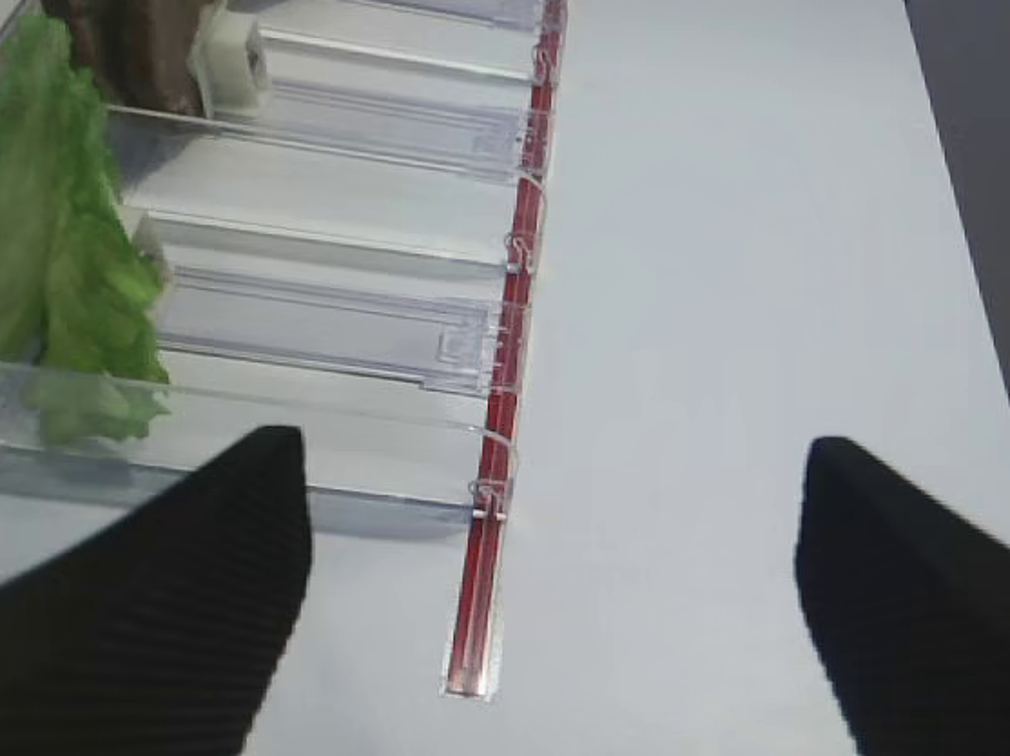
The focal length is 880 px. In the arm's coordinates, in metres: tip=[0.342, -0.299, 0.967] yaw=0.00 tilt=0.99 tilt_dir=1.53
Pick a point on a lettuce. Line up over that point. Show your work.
Lettuce: pixel (67, 285)
Spot straight below the gripper: (521, 715)
Offset right in the image ~ -0.138 m
Offset up in the image ~ 0.102 m
Image right, in the arm's axes = (cos(yaw), sin(yaw)) = (cos(0.00), sin(0.00)) = (1.000, 0.000)
Image up, in the arm's axes = (-sin(yaw), cos(yaw)) = (0.000, 1.000)
Move = offset right * image right + offset up * image up = -0.138 * (1.000, 0.000) + 0.102 * (0.000, 1.000) = (-0.138, 0.102) m
Goal = tip + move = (0.342, -0.299) + (-0.138, 0.102) = (0.204, -0.197) m
Distance to move = sqrt((-0.138)**2 + 0.102**2) = 0.172 m
Lined up already (within 0.02 m)? 0.172 >= 0.02, so no
